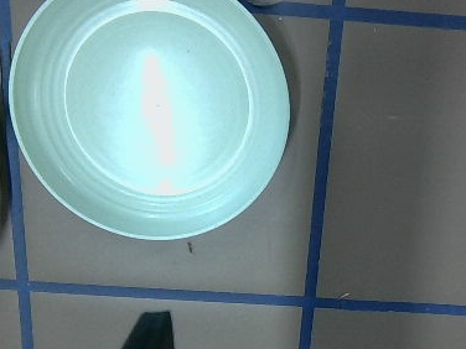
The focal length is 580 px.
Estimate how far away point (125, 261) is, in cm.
47.5
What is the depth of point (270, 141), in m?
0.43
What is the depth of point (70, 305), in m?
0.49
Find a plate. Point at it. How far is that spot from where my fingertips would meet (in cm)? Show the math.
Where the fingertips would meet: at (346, 321), depth ~ 15.9 cm
Plate: at (150, 97), depth ~ 42.6 cm
Ahead = object depth - fingertip depth = 42.6 - 15.9 = 26.7 cm
Right of the fingertips ~ -12.5 cm
Down from the fingertips ~ -10.1 cm
Distance = sqrt(ahead**2 + right**2 + down**2) = sqrt(26.7**2 + (-12.5)**2 + (-10.1)**2) = 31.2 cm
